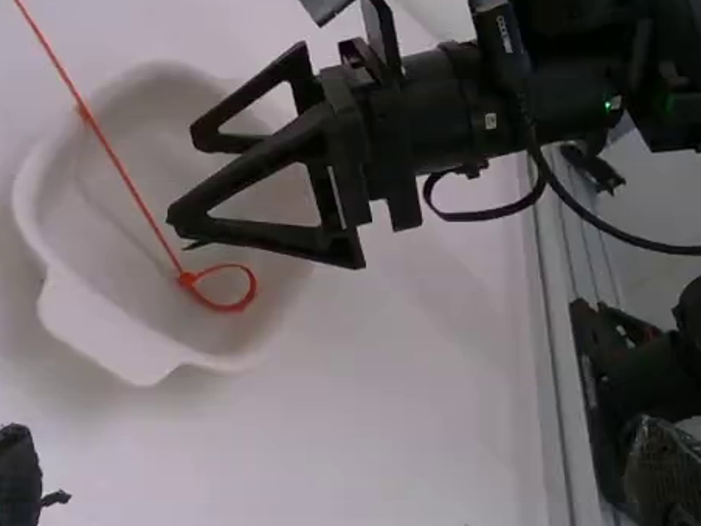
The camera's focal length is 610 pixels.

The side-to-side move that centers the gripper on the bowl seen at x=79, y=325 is 98 mm left.
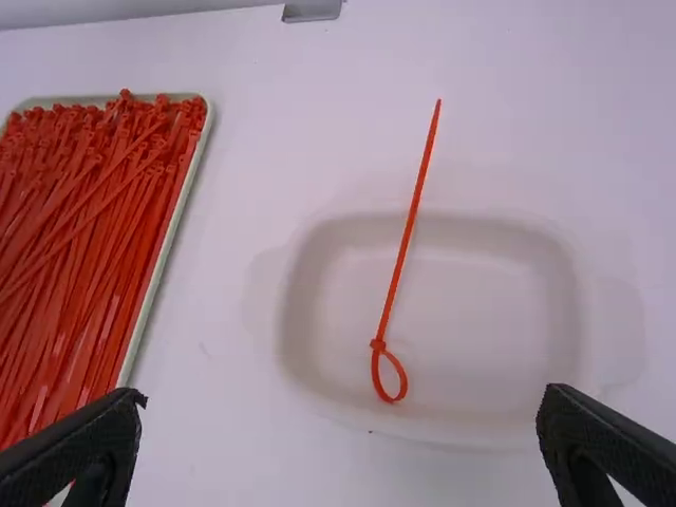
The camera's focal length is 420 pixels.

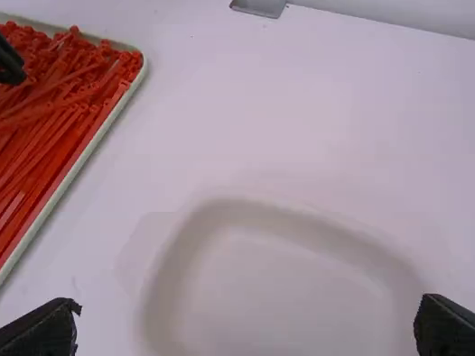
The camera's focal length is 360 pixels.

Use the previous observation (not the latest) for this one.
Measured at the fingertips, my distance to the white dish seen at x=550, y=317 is 219 mm.
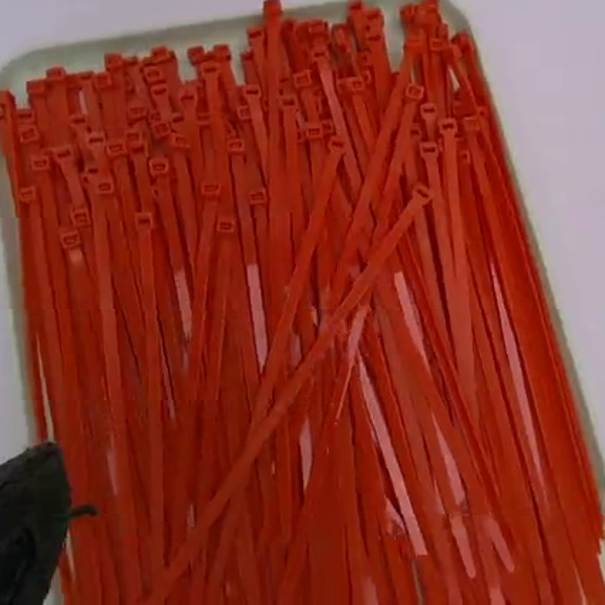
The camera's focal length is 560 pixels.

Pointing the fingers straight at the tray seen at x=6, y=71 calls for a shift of 175 mm left and 38 mm up.
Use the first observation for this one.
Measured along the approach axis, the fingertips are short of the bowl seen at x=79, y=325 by 124 mm.
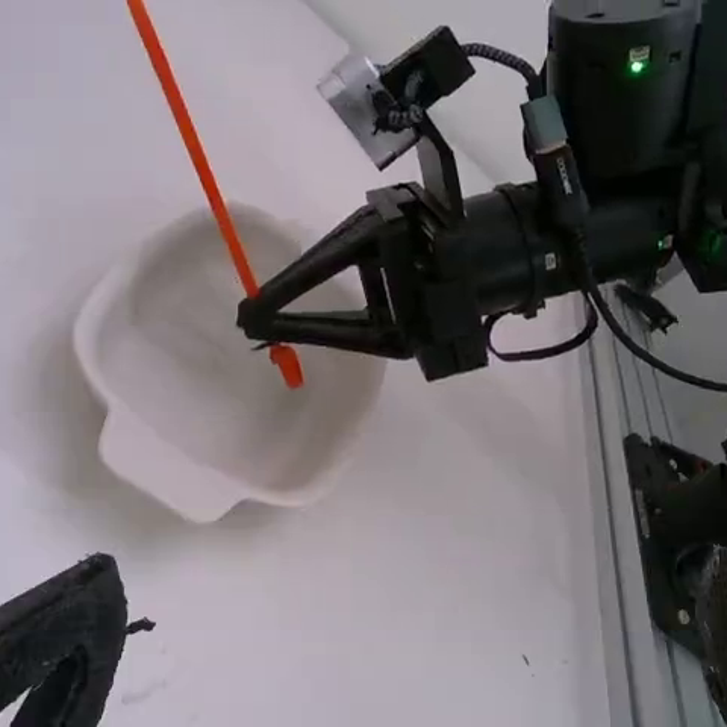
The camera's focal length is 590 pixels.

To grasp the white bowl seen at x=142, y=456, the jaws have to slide left.
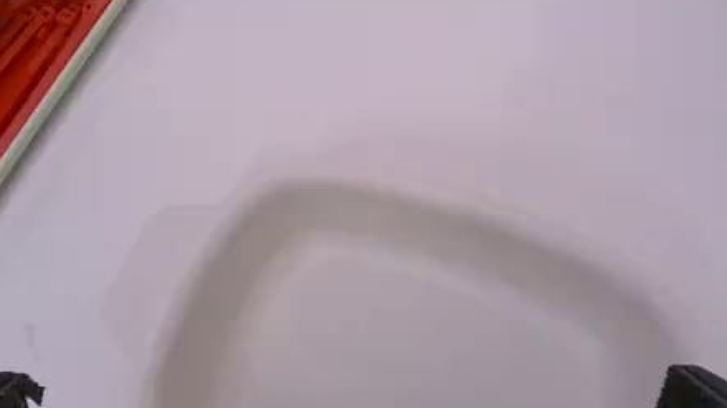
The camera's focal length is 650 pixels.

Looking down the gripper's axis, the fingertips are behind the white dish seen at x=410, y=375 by 132 mm.
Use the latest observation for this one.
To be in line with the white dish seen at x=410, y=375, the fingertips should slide 26 mm right.
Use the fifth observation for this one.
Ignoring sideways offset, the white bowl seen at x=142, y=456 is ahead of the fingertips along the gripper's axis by 123 mm.
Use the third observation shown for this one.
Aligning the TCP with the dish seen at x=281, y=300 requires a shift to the right.
